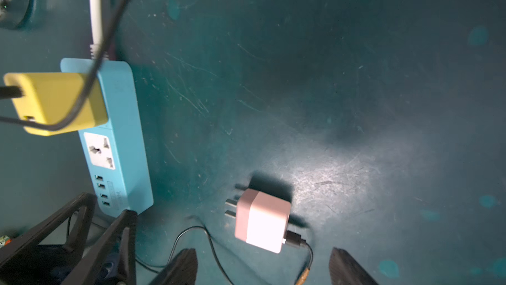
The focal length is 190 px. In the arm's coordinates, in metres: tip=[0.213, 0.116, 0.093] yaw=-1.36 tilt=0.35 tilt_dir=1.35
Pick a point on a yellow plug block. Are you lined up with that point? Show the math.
Yellow plug block: pixel (50, 90)
Spot straight below the gripper: (288, 183)
Offset right in the image ≈ -0.168 m
Offset up in the image ≈ 0.075 m
Image right, in the arm's axes = (cos(yaw), sin(yaw)) = (cos(-1.36), sin(-1.36)) = (0.209, -0.978)
Image up, in the arm's axes = (-sin(yaw), cos(yaw)) = (0.978, 0.209)
Move = offset right × image right + offset up × image up = -0.168 × (0.209, -0.978) + 0.075 × (0.978, 0.209) = (0.038, 0.180) m
Target = tip + move = (0.213, 0.116) + (0.038, 0.180) = (0.251, 0.296) m
Length of the move = √(0.038² + 0.180²) = 0.184 m
Lined up (within 0.02 m)? 0.184 ≥ 0.02, so no
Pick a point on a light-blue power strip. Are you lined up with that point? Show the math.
Light-blue power strip: pixel (113, 142)
Spot straight below the gripper: (288, 183)
Offset right in the image ≈ -0.167 m
Offset up in the image ≈ 0.030 m
Image right, in the arm's axes = (cos(yaw), sin(yaw)) = (cos(-1.36), sin(-1.36)) = (0.209, -0.978)
Image up, in the arm's axes = (-sin(yaw), cos(yaw)) = (0.978, 0.209)
Move = offset right × image right + offset up × image up = -0.167 × (0.209, -0.978) + 0.030 × (0.978, 0.209) = (-0.006, 0.170) m
Target = tip + move = (0.213, 0.116) + (-0.006, 0.170) = (0.207, 0.286) m
Length of the move = √((-0.006)² + 0.170²) = 0.170 m
Lined up (within 0.02 m)? 0.170 ≥ 0.02, so no
